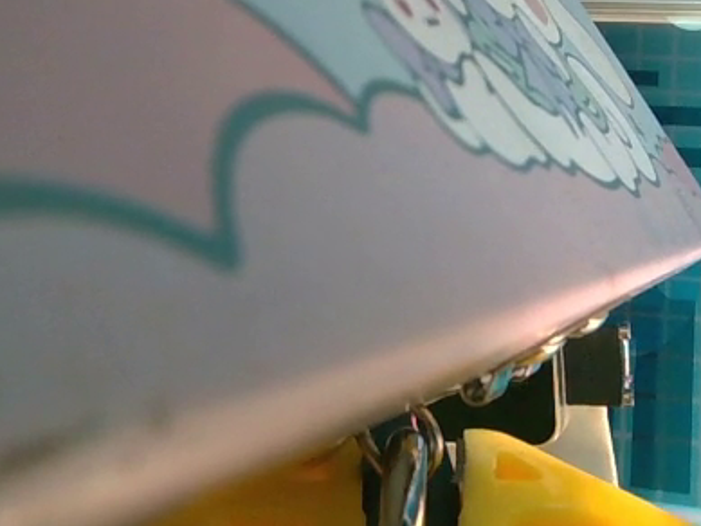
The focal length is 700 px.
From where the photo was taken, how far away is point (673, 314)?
64.6 centimetres

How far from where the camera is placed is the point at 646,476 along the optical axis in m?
0.630

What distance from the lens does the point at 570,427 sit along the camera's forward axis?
200mm

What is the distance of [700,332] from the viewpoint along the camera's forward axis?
637mm

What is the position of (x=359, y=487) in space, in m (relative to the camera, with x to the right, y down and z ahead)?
(0.001, 0.023, 0.075)

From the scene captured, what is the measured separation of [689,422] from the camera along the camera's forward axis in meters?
0.628

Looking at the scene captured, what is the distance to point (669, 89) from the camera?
2.223 feet

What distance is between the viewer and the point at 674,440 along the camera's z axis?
629 millimetres

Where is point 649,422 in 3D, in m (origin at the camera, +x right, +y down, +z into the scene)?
(0.276, 0.147, 0.637)

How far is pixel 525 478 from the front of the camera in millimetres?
76

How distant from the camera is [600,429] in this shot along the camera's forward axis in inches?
7.90
